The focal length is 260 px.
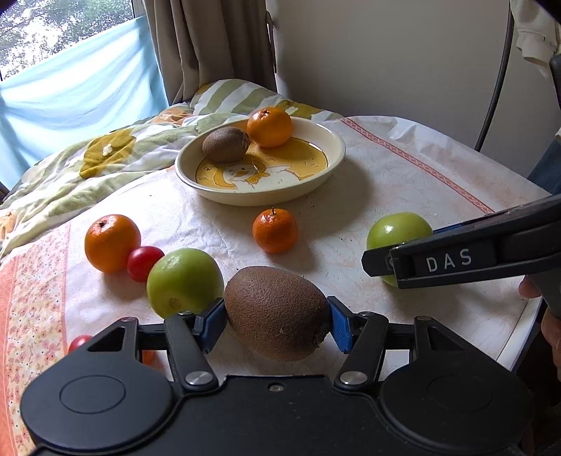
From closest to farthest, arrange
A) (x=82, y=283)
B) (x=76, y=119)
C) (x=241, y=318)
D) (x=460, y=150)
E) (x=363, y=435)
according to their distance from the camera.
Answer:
(x=363, y=435) → (x=241, y=318) → (x=82, y=283) → (x=460, y=150) → (x=76, y=119)

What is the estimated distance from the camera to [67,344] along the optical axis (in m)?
0.157

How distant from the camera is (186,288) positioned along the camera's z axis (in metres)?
0.151

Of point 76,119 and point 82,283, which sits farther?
point 76,119

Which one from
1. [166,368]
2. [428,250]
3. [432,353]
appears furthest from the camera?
[166,368]

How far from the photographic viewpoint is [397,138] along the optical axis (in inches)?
13.78

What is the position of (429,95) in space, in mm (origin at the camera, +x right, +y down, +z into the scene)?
(487, -471, 629)

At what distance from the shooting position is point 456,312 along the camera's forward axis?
0.530 feet

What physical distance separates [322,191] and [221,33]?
1.191m

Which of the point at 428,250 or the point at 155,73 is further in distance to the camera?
the point at 155,73

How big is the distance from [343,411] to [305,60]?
4.311 ft

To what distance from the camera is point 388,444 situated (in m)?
0.038

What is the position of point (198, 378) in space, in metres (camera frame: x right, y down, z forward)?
(-0.021, 0.036, 0.060)

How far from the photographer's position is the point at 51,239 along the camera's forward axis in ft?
0.829

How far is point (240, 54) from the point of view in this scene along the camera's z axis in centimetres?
109.8

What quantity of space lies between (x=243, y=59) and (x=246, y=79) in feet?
0.394

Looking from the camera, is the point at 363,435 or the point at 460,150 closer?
the point at 363,435

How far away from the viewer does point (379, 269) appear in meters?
0.143

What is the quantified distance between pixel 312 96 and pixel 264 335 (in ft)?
4.130

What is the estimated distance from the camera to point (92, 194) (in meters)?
0.621

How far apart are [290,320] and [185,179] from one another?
0.184 m

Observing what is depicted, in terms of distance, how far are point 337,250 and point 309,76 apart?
115.6 cm

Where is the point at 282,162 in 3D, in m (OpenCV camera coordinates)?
(0.007, -0.096, 0.304)
